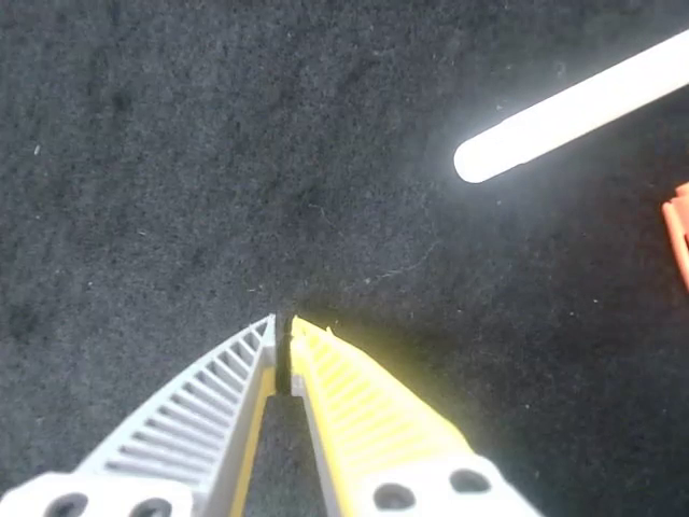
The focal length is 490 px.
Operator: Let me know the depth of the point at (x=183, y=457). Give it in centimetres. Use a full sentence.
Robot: Seen from the camera, the point at (x=183, y=457) lies at a depth of 8.3 cm.
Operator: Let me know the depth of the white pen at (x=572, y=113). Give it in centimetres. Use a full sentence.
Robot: Seen from the camera, the white pen at (x=572, y=113) lies at a depth of 13.9 cm.
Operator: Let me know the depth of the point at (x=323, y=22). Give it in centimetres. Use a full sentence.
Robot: Seen from the camera, the point at (x=323, y=22) lies at a depth of 15.0 cm.
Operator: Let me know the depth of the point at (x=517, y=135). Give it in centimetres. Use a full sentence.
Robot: Seen from the camera, the point at (x=517, y=135) lies at a depth of 14.0 cm.
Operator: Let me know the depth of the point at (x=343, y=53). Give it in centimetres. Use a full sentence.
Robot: Seen from the camera, the point at (x=343, y=53) lies at a depth of 14.9 cm.
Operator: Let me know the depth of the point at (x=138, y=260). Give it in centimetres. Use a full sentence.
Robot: Seen from the camera, the point at (x=138, y=260) lies at a depth of 15.3 cm.
